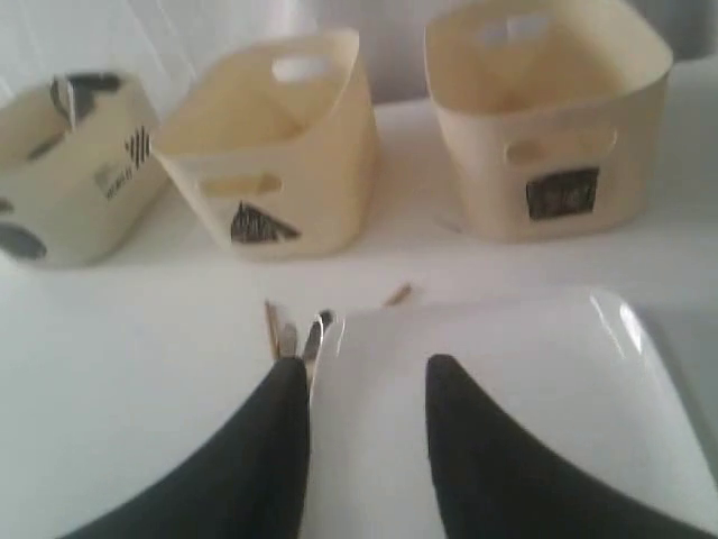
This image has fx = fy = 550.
the surface at (402,238) z-depth ... 53.5 cm
front-most of the surface at (635,357), the surface at (370,62) ... The surface at (635,357)
the surface at (33,427) range from camera ... 46.3 cm
